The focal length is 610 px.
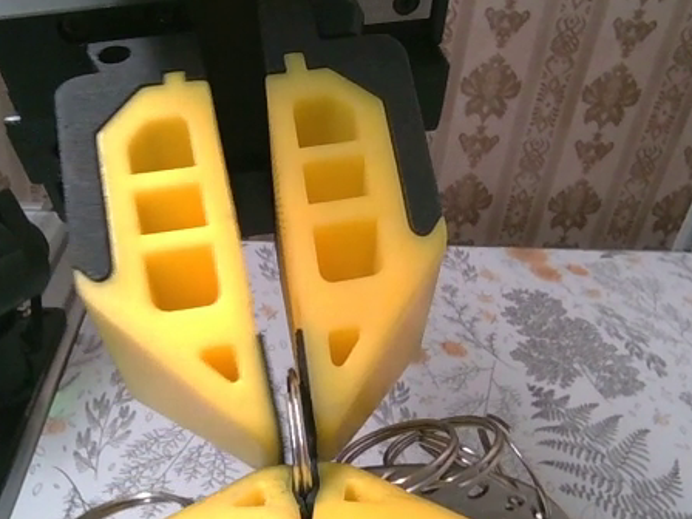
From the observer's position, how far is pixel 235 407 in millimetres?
86

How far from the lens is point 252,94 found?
0.433ft

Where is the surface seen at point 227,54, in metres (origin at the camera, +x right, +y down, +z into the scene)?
(-0.025, -0.042, 0.124)

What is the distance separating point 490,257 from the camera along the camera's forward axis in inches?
26.44

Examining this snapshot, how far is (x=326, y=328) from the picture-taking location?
91mm

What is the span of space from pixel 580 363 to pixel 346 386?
0.48 metres

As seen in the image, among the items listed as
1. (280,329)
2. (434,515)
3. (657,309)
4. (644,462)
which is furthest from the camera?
(657,309)

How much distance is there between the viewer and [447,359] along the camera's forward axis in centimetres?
50.8

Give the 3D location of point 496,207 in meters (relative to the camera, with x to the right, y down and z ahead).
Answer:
(0.184, -0.064, 0.762)

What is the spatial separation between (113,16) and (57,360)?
0.40 meters

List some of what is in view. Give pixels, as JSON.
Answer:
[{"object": "thin metal ring", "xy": [292, 399]}]

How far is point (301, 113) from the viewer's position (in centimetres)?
10.7

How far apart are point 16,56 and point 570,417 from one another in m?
0.45

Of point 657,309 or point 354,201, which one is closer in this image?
point 354,201

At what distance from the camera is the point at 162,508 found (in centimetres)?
35.0

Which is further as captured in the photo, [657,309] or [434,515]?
[657,309]

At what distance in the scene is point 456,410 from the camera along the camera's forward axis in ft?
1.50
